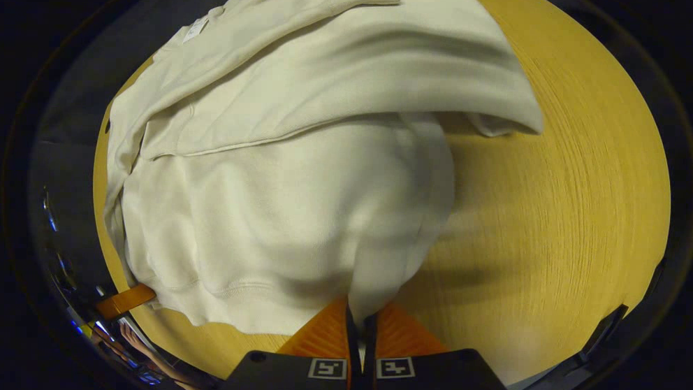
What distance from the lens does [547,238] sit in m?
0.12

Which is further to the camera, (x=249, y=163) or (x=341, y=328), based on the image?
(x=249, y=163)

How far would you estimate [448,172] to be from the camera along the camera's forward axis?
0.397 feet

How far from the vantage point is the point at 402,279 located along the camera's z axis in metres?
0.12

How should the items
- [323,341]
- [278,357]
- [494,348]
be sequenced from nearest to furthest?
1. [278,357]
2. [323,341]
3. [494,348]

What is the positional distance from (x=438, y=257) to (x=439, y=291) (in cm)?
2.9

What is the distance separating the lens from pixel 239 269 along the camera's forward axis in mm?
138

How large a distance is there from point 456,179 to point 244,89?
17.6cm

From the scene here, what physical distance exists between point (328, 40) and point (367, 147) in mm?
95

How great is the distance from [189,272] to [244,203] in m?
0.10

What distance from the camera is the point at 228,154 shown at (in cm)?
14.4

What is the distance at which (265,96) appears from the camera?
0.454 ft

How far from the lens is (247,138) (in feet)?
0.45

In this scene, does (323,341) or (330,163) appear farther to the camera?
(330,163)

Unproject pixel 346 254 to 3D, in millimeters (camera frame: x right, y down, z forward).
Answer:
(-1, 39, 129)

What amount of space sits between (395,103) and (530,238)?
0.14m

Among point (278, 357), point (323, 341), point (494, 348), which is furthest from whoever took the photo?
point (494, 348)

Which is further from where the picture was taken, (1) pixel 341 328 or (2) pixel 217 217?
(2) pixel 217 217

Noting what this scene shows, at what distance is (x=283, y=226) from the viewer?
13.0 centimetres

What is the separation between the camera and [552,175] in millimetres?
117

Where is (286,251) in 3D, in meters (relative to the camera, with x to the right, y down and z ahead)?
(-0.037, 0.038, 0.128)

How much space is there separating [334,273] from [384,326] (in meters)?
0.05

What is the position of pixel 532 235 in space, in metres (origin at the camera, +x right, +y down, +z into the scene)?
(0.135, 0.032, 0.120)
